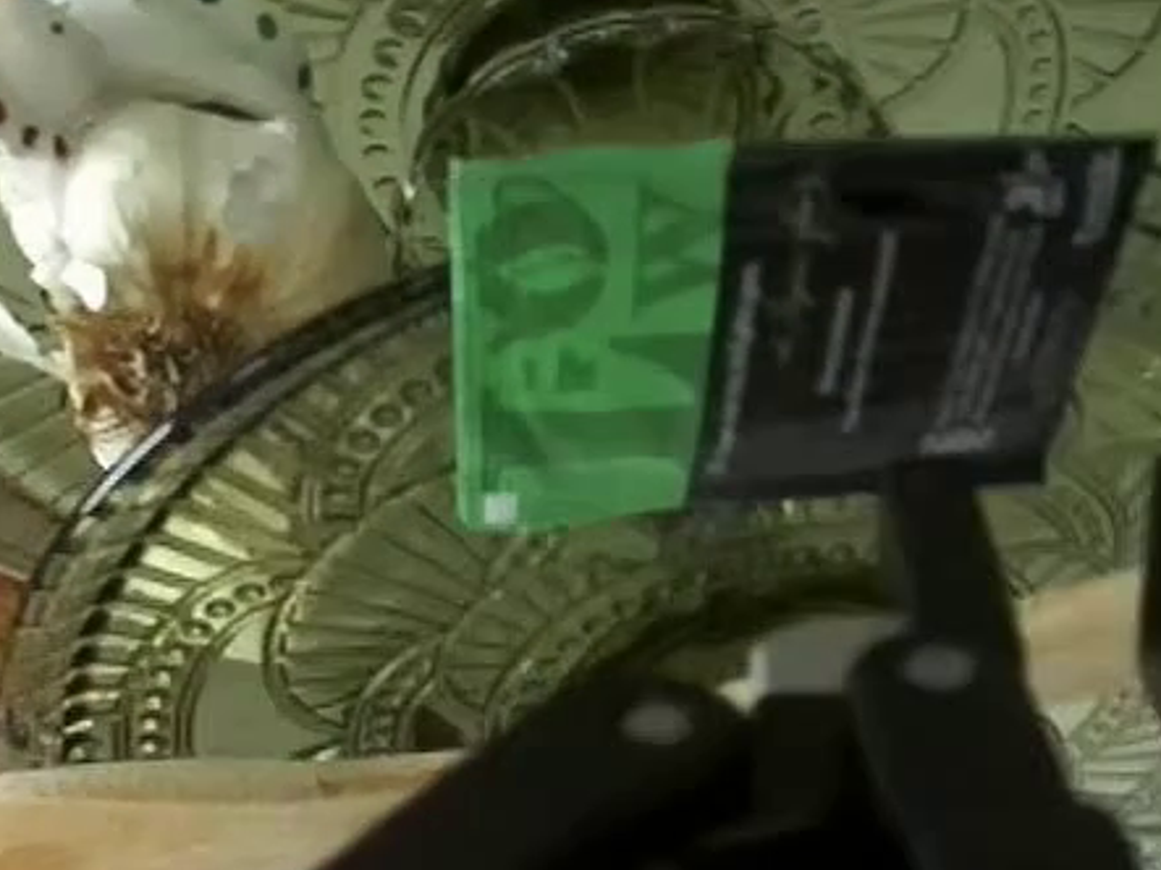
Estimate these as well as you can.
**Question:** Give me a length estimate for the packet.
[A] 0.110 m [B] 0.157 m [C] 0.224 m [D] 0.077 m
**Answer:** D

